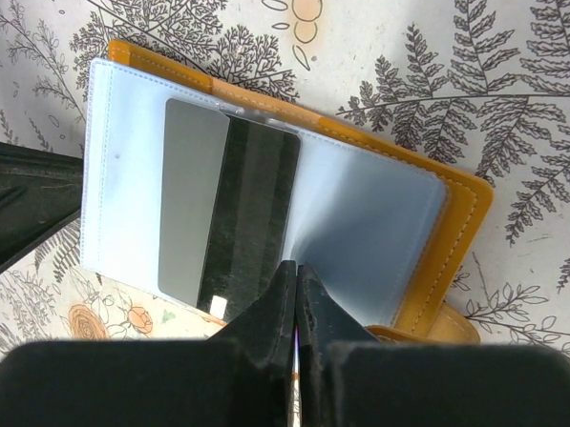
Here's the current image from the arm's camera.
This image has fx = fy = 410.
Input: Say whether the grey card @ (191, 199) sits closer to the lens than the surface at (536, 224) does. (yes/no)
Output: no
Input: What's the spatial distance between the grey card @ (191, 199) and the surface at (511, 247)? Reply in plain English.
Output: The estimated distance from the surface at (511, 247) to the grey card @ (191, 199) is 0.110 m.
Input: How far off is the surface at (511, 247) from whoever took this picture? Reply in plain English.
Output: From the lens, the surface at (511, 247) is about 0.117 m away.
